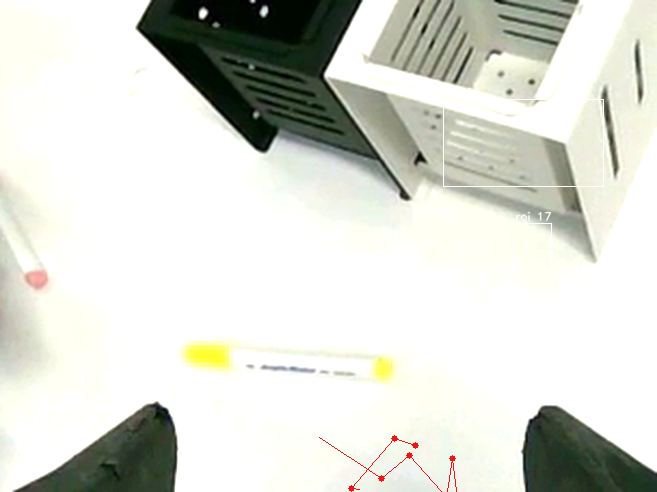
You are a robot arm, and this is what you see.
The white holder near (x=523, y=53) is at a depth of 44.5 cm.
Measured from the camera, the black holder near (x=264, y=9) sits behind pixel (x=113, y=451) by 34.8 cm.
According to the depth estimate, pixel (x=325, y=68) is 36.4 cm from the camera.
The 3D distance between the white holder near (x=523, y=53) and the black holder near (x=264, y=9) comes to 13.9 cm.
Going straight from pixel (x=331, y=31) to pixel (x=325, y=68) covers 1.6 cm.
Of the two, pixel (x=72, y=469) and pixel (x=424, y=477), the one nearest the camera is pixel (x=72, y=469).
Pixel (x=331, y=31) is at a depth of 36.6 cm.
